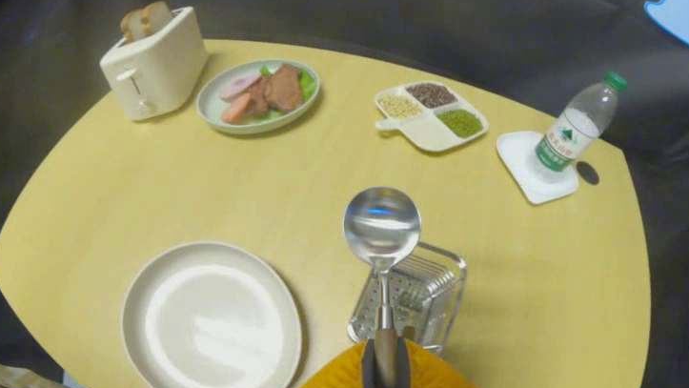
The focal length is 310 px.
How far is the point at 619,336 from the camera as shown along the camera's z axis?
0.856 ft

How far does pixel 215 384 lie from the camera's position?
249 millimetres

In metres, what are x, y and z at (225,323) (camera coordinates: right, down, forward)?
(-0.133, 0.153, 0.291)

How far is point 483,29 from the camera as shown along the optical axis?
18.77 inches

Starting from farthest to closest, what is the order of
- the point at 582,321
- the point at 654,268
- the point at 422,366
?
the point at 654,268
the point at 582,321
the point at 422,366

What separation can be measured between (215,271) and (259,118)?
0.27m

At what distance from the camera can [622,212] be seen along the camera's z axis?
1.240ft

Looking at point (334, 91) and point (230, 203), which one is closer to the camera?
point (230, 203)

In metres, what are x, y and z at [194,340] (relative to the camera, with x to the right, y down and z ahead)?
(-0.171, 0.175, 0.277)

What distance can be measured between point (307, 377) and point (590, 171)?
568 mm

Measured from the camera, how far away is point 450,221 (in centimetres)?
37.6

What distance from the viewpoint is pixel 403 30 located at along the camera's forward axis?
1.834ft

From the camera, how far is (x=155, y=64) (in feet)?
1.28

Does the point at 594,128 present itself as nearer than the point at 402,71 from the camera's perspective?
Yes

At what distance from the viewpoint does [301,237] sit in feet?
1.20

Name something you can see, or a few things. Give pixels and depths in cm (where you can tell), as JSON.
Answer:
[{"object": "table", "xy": [556, 323], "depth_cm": 28.8}, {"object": "wire cutlery holder", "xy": [410, 297]}]

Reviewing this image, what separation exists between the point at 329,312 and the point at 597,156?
565 millimetres

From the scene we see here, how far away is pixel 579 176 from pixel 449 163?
0.24 meters
